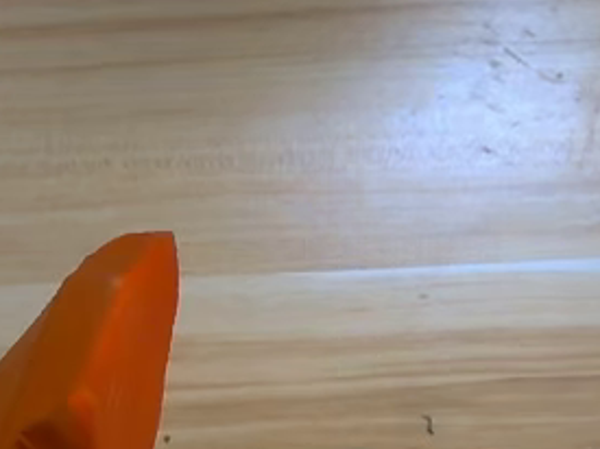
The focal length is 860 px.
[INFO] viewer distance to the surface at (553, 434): 34.3 cm
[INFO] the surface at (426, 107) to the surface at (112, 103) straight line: 10.9 cm
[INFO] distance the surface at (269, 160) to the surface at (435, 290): 8.0 cm
